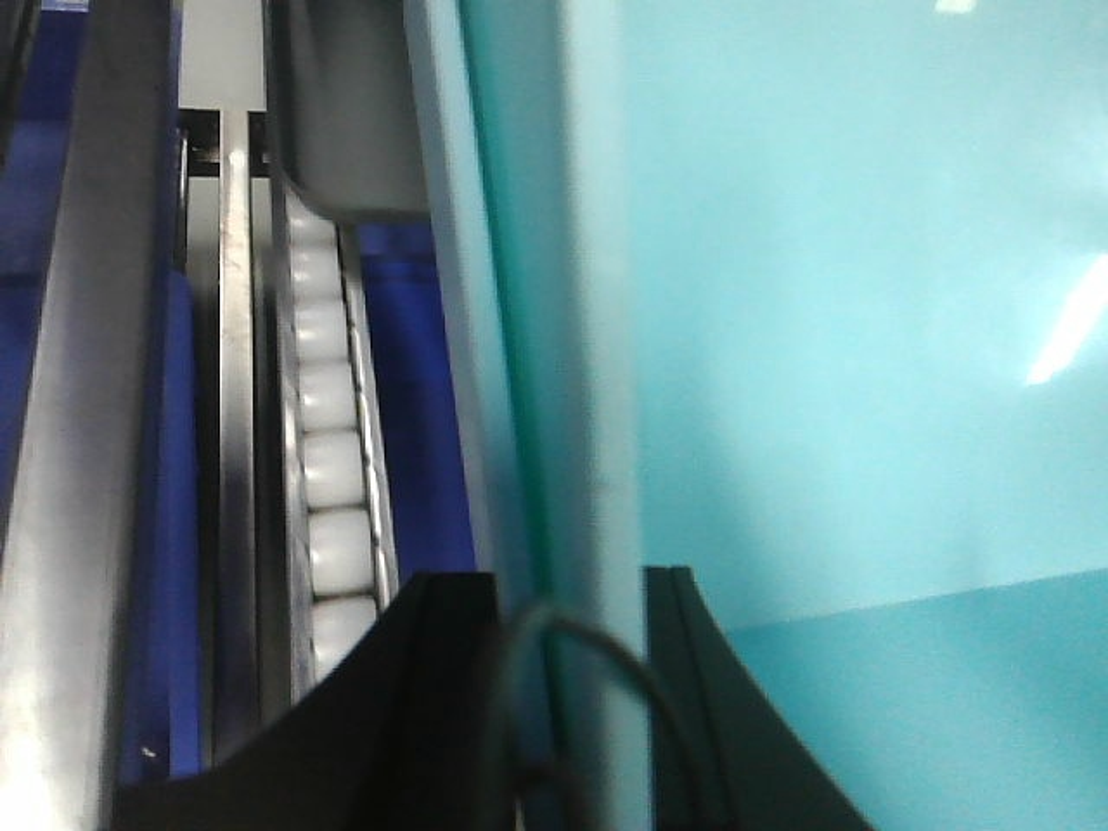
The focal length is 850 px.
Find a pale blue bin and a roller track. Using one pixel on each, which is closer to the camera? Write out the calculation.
Pale blue bin: at (833, 345), depth ≈ 20.1 cm
Roller track: at (328, 449), depth ≈ 34.7 cm
Comparison: 20.1 < 34.7
Closer to the camera: pale blue bin
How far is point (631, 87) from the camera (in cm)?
18.4
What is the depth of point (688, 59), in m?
0.187
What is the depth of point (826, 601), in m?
0.206
